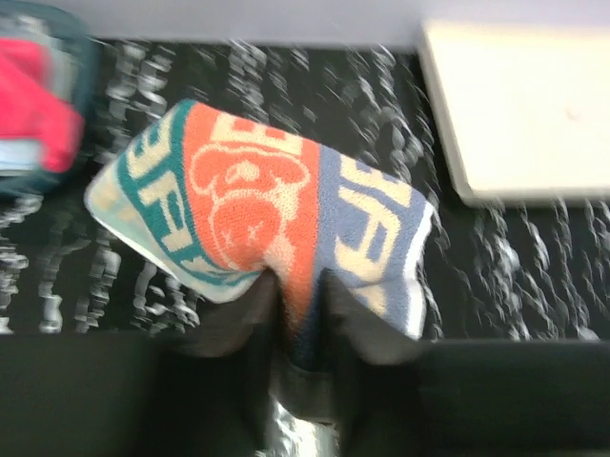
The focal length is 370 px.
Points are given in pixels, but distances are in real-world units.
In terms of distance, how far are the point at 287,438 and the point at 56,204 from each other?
37.5cm

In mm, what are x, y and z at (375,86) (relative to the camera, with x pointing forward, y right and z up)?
(564, 105, 223)

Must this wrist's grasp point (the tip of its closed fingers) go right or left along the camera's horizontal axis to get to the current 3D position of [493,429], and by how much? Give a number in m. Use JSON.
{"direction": "right", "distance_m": 0.017}

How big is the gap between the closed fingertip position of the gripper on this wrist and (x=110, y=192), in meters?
0.100

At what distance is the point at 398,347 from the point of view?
0.240 ft

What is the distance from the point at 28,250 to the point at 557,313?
25.31 inches

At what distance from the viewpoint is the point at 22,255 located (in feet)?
1.349

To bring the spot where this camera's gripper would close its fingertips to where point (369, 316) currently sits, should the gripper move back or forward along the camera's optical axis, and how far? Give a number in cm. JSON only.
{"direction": "back", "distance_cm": 5.5}

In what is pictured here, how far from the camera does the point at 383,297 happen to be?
132mm

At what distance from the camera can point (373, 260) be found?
13.7 cm

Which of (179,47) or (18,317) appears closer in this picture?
(18,317)

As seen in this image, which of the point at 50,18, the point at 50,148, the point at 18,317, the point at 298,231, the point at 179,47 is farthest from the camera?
the point at 179,47

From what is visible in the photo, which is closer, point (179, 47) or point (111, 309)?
point (111, 309)

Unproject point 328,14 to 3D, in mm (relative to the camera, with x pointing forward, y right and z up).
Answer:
(526, 31, 310)

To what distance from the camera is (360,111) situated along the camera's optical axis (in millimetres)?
544

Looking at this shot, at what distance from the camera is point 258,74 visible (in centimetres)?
54.3

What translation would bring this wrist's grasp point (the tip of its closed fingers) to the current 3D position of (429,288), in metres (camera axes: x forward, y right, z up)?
(0.311, 0.155, -0.050)

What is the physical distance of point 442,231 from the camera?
491mm

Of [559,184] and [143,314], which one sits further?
[559,184]

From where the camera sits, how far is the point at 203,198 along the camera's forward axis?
0.141 metres

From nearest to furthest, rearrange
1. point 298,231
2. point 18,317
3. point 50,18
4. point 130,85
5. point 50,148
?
point 298,231 < point 50,148 < point 18,317 < point 50,18 < point 130,85

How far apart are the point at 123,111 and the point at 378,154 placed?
0.351 meters

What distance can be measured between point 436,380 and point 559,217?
599 mm

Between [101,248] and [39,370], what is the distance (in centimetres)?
44.8

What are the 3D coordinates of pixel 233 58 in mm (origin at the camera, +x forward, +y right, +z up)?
(548, -108, 258)

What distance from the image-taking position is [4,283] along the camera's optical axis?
399 millimetres

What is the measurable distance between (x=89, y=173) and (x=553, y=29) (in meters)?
0.716
